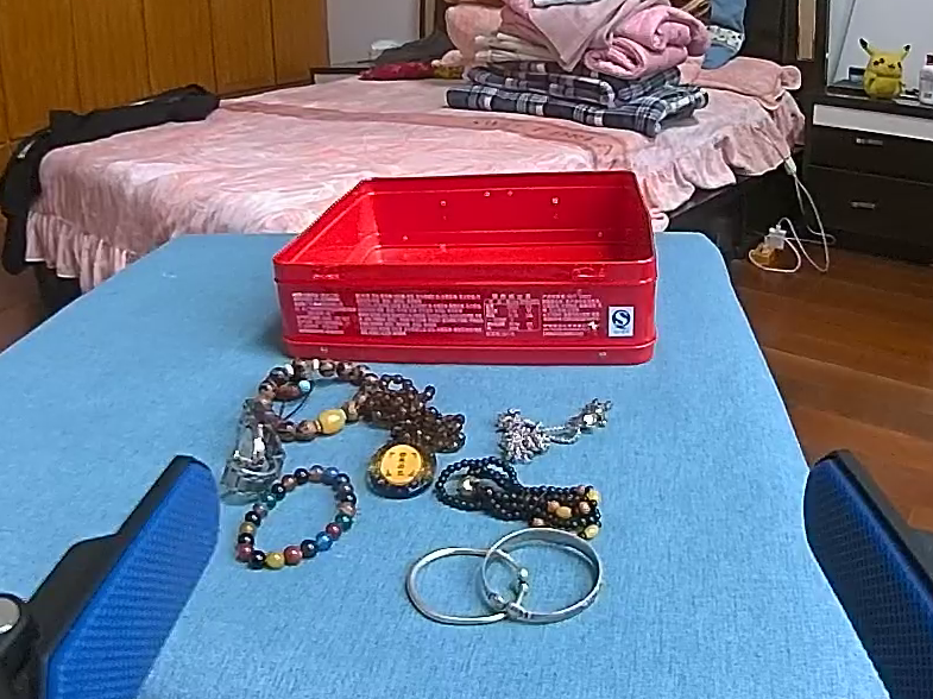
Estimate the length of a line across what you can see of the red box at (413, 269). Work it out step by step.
Real size: about 23.7 cm
Edge pixels: (275, 271), (655, 266)
Apparent size = sqrt((655 - 275)^2 + (271 - 266)^2) = 380 px
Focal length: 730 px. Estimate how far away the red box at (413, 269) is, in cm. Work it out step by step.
Depth = focal length * real size / apparent size = 730 * 23.7 / 380 = 45.5 cm
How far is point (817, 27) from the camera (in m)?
2.281
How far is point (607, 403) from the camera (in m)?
0.403
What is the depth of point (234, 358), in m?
0.472
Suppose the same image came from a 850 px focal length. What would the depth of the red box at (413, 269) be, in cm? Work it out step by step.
Depth = focal length * real size / apparent size = 850 * 23.7 / 380 = 53.0 cm
